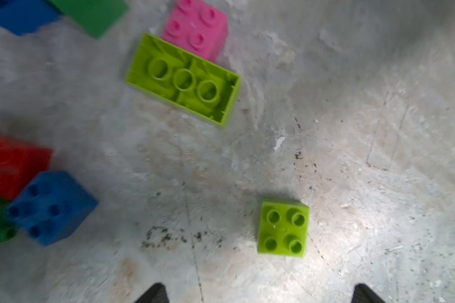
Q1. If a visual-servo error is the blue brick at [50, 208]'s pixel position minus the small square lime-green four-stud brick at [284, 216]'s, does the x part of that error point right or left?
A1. Left.

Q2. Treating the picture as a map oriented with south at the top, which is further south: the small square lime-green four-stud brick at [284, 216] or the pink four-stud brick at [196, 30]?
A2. The pink four-stud brick.

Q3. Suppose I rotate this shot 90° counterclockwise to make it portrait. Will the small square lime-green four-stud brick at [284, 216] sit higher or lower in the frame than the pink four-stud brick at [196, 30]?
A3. Higher.

